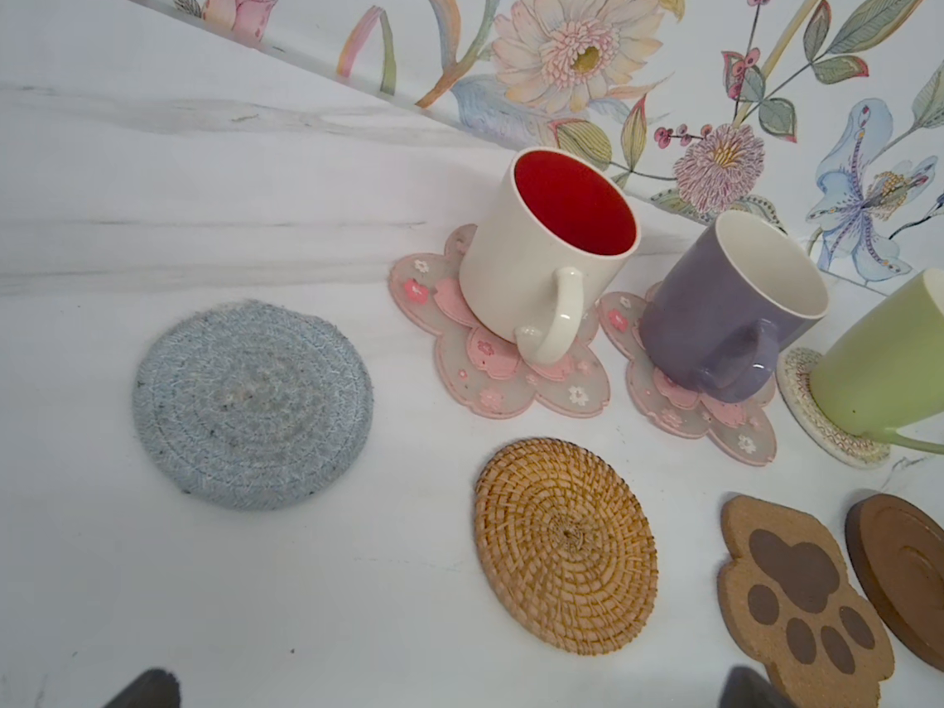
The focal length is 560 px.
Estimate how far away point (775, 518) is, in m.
0.35
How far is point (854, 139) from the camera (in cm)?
53.7
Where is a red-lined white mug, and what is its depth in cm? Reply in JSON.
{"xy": [554, 243], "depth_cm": 28.6}
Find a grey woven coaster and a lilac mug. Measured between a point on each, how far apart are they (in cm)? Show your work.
Grey woven coaster: pixel (251, 397), depth ≈ 26.2 cm
Lilac mug: pixel (742, 294), depth ≈ 32.9 cm
Gap across the image ≈ 27.1 cm
Depth gap = 32.9 - 26.2 = 6.7 cm
Total distance = √(gap across the image² + depth gap²) = √(27.1² + 6.7²) = 27.9 cm
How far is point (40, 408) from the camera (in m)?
0.23
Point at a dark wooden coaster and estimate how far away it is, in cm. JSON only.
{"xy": [924, 591], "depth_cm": 36.7}
